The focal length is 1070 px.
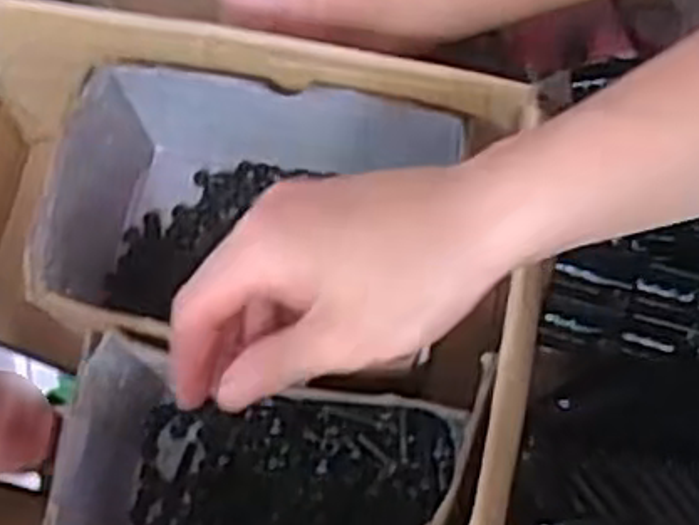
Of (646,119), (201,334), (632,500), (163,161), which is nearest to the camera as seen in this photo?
(646,119)

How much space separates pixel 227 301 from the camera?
0.41m

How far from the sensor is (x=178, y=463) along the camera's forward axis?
604mm

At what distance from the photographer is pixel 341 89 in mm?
568

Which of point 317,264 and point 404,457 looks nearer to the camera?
point 317,264

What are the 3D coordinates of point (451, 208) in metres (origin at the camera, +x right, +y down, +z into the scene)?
(0.037, -0.019, 0.380)

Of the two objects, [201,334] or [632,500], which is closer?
[201,334]

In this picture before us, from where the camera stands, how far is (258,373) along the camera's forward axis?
1.372ft

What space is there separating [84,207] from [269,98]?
119 millimetres

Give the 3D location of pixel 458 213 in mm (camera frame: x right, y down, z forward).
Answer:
(39, -17, 379)

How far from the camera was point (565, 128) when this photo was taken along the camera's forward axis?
383mm

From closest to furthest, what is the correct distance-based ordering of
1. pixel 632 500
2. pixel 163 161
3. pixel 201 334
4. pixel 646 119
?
1. pixel 646 119
2. pixel 201 334
3. pixel 632 500
4. pixel 163 161

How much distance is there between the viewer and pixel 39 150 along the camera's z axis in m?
0.69

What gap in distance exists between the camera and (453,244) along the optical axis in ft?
1.24

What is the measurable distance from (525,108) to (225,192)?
0.683 feet

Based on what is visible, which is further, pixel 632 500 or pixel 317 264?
pixel 632 500

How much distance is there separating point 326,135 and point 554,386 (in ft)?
0.63

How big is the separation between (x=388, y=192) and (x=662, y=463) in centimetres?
26.9

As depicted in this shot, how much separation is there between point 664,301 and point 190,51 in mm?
299

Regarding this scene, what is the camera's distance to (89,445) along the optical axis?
53.5cm

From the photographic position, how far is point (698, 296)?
0.60 m

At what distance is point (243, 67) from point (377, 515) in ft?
0.81

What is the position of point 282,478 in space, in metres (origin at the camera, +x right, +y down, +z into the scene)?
(-0.036, 0.116, 0.570)
